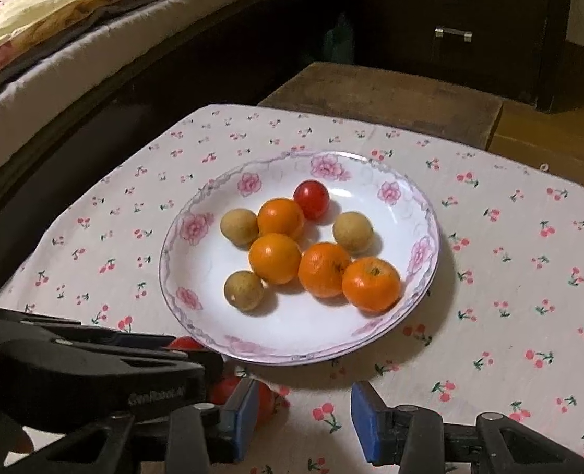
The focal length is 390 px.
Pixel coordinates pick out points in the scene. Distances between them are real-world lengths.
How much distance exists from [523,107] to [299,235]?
90.3 centimetres

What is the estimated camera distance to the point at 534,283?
9.01 inches

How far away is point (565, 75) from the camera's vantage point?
96.3 cm

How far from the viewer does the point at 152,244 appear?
31.5cm

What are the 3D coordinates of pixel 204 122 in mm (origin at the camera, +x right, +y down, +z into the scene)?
(-104, -141, 450)

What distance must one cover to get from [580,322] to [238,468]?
9.26 inches

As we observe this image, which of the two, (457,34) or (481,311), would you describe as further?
(457,34)

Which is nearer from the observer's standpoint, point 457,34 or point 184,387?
point 184,387

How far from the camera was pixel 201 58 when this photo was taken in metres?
0.541

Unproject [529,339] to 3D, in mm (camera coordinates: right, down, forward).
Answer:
(148, 59, 203)

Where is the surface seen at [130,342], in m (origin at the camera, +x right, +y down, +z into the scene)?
(-0.092, 0.057, 0.201)

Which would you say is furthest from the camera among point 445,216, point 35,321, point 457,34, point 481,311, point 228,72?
point 457,34

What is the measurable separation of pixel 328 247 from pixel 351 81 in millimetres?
331

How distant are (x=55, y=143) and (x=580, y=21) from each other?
1399 millimetres

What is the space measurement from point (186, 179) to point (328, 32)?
0.686 m

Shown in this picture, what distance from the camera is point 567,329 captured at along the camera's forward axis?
0.201 metres

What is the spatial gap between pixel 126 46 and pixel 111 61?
0.028m

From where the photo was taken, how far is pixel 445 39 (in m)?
0.842

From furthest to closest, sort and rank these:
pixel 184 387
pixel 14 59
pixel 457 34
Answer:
pixel 457 34 → pixel 14 59 → pixel 184 387

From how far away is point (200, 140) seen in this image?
1.382 feet

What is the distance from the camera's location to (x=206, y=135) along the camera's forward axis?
1.399ft

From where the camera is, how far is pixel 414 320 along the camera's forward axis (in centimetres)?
23.0

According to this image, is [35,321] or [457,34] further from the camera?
[457,34]
